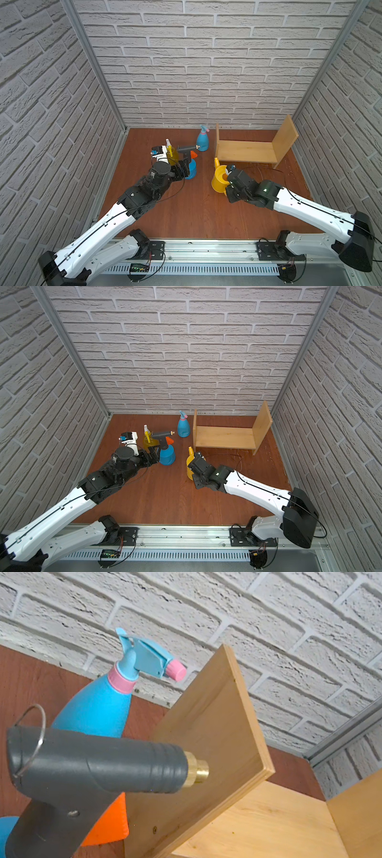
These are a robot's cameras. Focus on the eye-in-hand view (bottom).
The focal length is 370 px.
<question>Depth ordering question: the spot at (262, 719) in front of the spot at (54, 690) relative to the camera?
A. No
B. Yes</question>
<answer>A</answer>
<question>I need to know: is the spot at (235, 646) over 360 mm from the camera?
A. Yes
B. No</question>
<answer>A</answer>
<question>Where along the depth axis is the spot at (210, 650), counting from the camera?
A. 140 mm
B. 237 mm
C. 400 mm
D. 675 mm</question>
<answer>D</answer>
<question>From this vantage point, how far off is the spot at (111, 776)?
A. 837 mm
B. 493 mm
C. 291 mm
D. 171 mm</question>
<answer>D</answer>
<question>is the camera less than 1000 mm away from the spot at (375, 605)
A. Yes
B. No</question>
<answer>A</answer>
